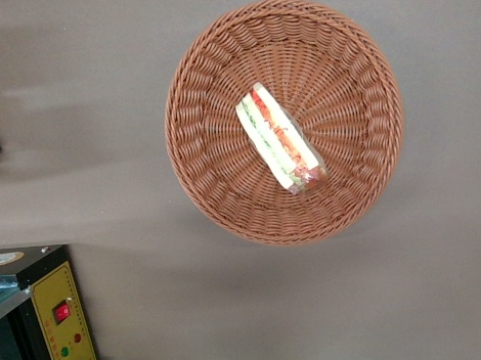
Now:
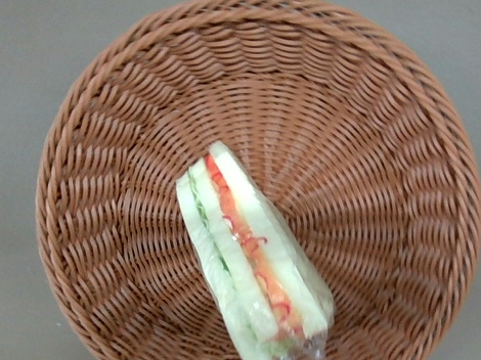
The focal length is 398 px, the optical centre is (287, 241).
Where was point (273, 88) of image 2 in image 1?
[285, 49]
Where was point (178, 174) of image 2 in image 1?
[235, 103]
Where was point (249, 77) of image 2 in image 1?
[271, 44]
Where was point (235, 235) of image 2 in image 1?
[271, 129]
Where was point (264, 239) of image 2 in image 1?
[286, 129]
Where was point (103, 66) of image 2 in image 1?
[198, 46]
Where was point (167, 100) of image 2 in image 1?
[226, 61]
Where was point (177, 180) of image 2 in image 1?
[236, 106]
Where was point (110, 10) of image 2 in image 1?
[189, 11]
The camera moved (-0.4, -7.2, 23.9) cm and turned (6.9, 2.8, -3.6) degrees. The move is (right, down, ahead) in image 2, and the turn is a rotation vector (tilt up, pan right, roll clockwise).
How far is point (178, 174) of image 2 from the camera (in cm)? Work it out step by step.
Same point in image 1: (235, 103)
Lens distortion: small
Corrected for the turn = (235, 103) rotated by (-6.9, -2.8, 3.6) degrees = (224, 151)
Parallax in x = 224 - 178 = 46 px
Pixels from centre = 224 - 287 = -63 px
Depth = (focal length · move right - pixels from centre · move ahead) / parallax = (398 · (-0.4) - (-63) · 23.9) / 46 = (-159.2 - (-1505.7)) / 46 = 1346.5 / 46 = 29.3 cm
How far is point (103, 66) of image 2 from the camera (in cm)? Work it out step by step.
Same point in image 1: (198, 46)
Lens distortion: small
Corrected for the turn = (198, 46) rotated by (-6.9, -2.8, 3.6) degrees = (193, 95)
Parallax in x = 193 - 103 = 90 px
Pixels from centre = 193 - 287 = -94 px
Depth = (focal length · move right - pixels from centre · move ahead) / parallax = (398 · (-0.4) - (-94) · 23.9) / 90 = (-159.2 - (-2246.6)) / 90 = 2087.4 / 90 = 23.2 cm
